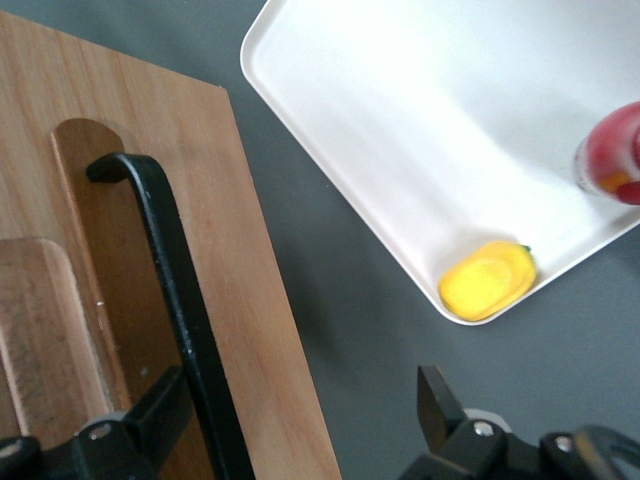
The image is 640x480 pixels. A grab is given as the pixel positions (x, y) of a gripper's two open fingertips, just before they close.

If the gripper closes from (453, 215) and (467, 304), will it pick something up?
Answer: No

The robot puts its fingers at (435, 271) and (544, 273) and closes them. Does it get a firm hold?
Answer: Yes

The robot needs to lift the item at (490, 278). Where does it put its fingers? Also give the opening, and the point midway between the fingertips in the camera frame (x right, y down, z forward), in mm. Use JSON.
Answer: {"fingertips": [[461, 244], [515, 311]], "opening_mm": 73, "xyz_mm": [143, 32, 337]}

